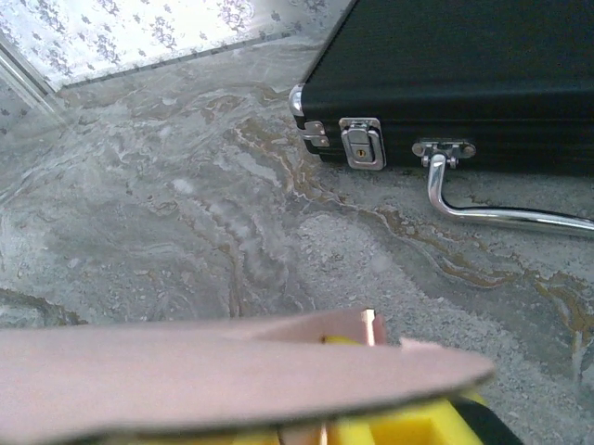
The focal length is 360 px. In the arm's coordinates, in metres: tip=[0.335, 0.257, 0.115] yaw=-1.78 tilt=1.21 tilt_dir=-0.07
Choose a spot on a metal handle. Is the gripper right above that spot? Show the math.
Metal handle: at (501, 215)
Where the gripper would land: (377, 438)
Error right in the picture ≈ 0.087 m
Error up in the picture ≈ 0.098 m
Picture right, in the arm's axes = (cos(yaw), sin(yaw)) = (cos(-1.78), sin(-1.78)) = (-0.208, -0.978)
Picture up, in the arm's axes = (-sin(yaw), cos(yaw)) = (0.978, -0.208)
Move = error right × picture right + error up × picture up = 0.087 × (-0.208, -0.978) + 0.098 × (0.978, -0.208) = (0.078, -0.105) m
Target = tip + move = (0.335, 0.257) + (0.078, -0.105) = (0.413, 0.152) m
Length of the move = √(0.078² + (-0.105)²) = 0.131 m
Lined up (within 0.02 m)? 0.131 ≥ 0.02, so no
